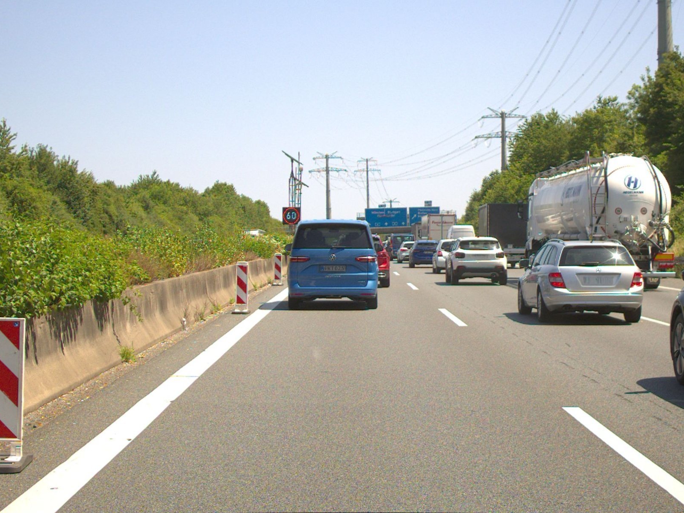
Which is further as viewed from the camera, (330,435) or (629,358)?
(629,358)

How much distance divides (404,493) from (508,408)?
438cm

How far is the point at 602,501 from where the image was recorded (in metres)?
8.47

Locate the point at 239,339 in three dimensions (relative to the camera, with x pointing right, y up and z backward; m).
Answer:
(-1.50, -1.20, -21.44)

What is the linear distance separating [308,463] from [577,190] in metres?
36.1

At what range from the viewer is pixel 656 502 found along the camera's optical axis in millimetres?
8368

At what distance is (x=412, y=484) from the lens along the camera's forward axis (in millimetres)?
9097

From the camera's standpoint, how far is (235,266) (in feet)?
111

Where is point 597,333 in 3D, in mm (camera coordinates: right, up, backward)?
(3952, -1185, -22612)

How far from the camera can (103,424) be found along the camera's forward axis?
466 inches

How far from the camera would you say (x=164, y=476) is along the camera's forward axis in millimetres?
9327

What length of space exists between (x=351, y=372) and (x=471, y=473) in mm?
6843

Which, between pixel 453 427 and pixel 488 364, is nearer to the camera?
pixel 453 427

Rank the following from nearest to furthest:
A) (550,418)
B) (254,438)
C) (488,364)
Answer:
(254,438)
(550,418)
(488,364)

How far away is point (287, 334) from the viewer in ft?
73.6

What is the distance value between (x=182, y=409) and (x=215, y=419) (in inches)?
25.6

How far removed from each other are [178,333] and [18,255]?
8.99m

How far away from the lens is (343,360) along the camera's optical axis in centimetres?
1787

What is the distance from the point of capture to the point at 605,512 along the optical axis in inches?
322

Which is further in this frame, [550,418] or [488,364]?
[488,364]

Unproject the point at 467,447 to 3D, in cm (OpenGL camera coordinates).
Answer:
(91, -138, -1062)

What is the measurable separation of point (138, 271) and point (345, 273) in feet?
33.0

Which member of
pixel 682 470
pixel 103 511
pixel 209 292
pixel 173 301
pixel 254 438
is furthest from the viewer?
pixel 209 292
